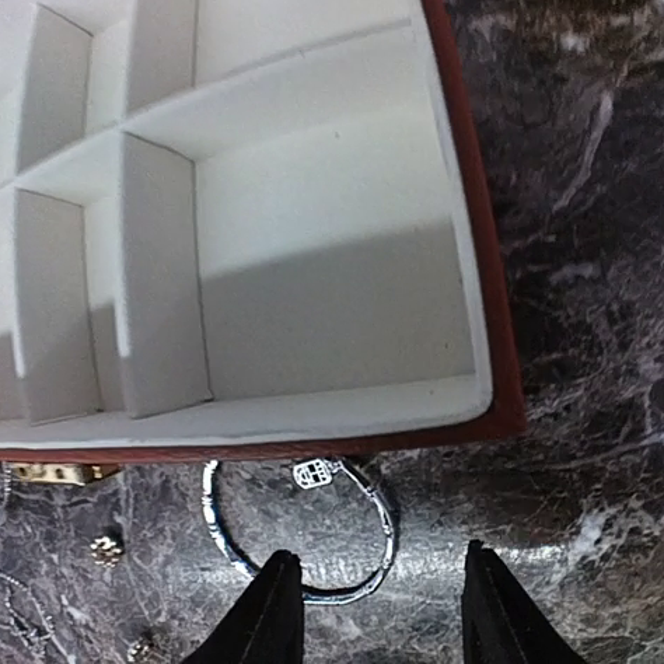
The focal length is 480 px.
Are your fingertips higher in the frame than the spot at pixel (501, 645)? yes
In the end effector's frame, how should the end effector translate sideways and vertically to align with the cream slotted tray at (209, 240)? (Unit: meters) 0.054 m left; 0.051 m up
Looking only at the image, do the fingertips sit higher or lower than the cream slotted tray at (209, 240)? lower
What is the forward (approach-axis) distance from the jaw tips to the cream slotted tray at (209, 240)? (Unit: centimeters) 7.7 cm
